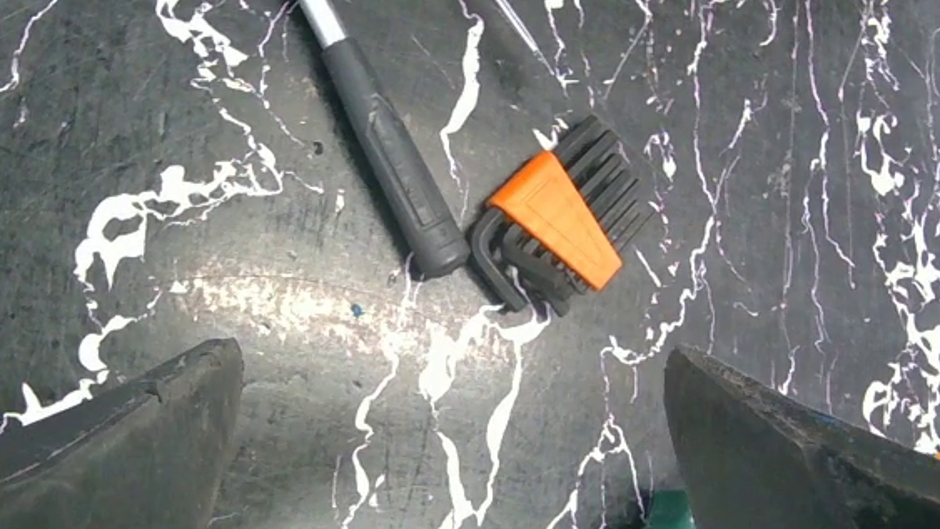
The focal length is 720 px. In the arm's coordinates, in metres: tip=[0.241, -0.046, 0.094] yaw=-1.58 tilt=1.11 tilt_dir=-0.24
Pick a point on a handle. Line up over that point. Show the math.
Handle: at (436, 242)
Spot straight below the gripper: (336, 375)
Offset right in the image ~ 0.029 m
Offset up in the image ~ 0.042 m
Image right, in the arm's axes = (cos(yaw), sin(yaw)) = (cos(-1.58), sin(-1.58)) = (-0.009, -1.000)
Image up, in the arm's axes = (-sin(yaw), cos(yaw)) = (1.000, -0.009)
Move = offset right * image right + offset up * image up = 0.029 * (-0.009, -1.000) + 0.042 * (1.000, -0.009) = (0.042, -0.029) m
New position = tip + move = (0.241, -0.046) + (0.042, -0.029) = (0.283, -0.075) m
Length of the move = sqrt(0.042**2 + (-0.029)**2) = 0.051 m
Lined up before moving (within 0.02 m)? 0.051 >= 0.02, so no
